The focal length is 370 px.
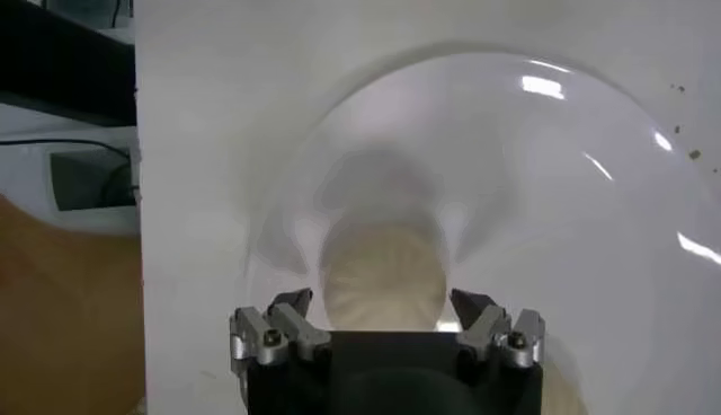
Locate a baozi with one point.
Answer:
[381,279]

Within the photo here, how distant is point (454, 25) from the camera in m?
0.268

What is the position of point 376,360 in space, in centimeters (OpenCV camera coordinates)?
(0.5, 6.0, 14.6)

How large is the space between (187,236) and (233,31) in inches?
5.94

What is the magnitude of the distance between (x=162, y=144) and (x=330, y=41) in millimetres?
141

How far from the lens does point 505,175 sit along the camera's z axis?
25.4 centimetres

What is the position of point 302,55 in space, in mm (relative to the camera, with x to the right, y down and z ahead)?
(-45, -110, 265)

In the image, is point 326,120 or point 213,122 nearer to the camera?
point 326,120

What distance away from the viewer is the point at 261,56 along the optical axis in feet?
0.869

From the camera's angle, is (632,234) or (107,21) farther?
(107,21)

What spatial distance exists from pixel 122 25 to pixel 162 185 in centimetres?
77.9

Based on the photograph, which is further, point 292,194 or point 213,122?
point 213,122

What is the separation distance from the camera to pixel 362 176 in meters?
0.247

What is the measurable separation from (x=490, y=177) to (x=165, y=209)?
227mm

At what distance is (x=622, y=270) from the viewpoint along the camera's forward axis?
0.821 ft

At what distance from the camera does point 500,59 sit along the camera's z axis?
0.772ft

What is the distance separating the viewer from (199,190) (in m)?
0.258

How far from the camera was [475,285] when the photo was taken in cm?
25.1
